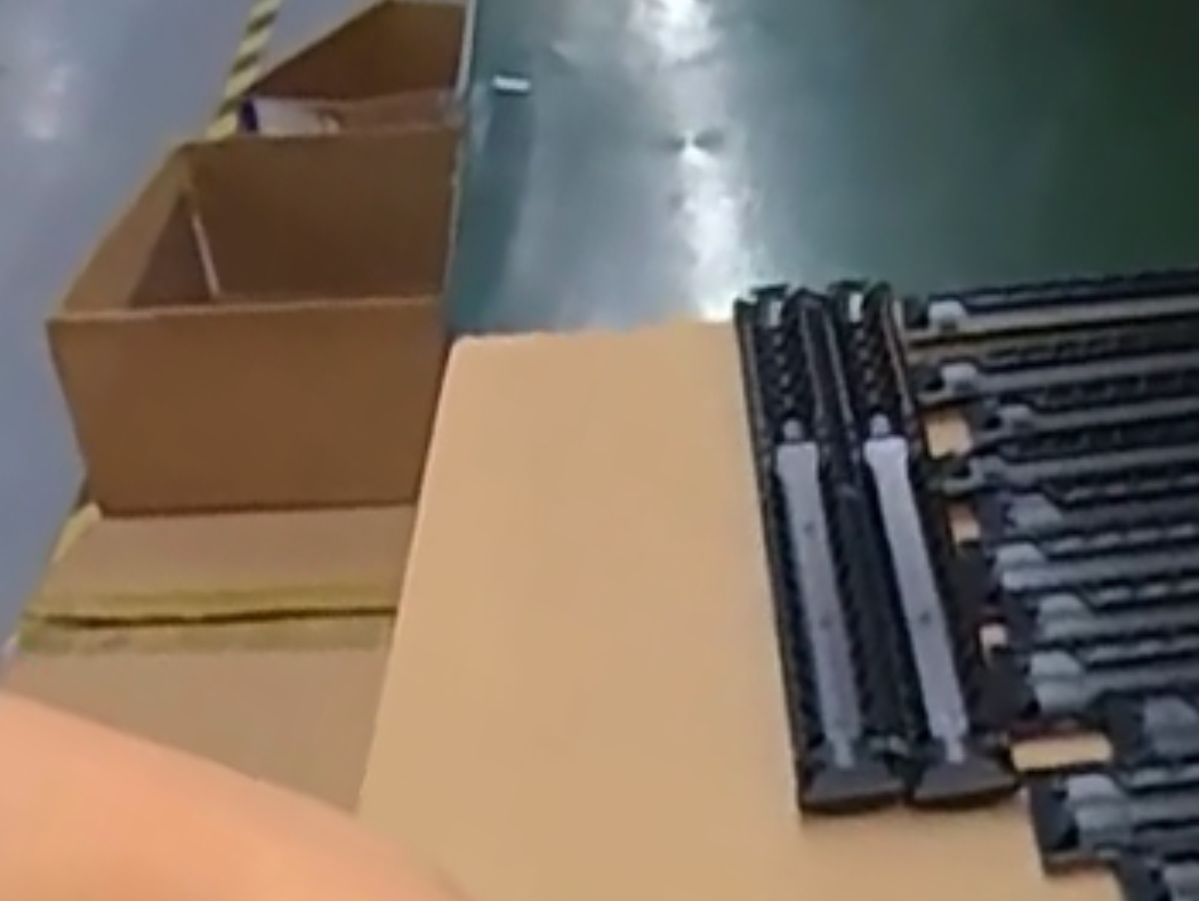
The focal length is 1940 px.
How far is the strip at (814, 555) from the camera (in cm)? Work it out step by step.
Edges: (787, 287), (858, 808)
Actual size: about 14.8 cm
Apparent size = sqrt((858 - 787)^2 + (808 - 287)^2) = 526 px
Distance = focal length * actual size / apparent size = 1940 * 14.8 / 526 = 54.6 cm
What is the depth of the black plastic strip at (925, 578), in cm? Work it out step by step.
Edges: (875, 283), (965, 804)
Actual size: about 14.9 cm
Apparent size = sqrt((965 - 875)^2 + (804 - 283)^2) = 529 px
Distance = focal length * actual size / apparent size = 1940 * 14.9 / 529 = 54.6 cm
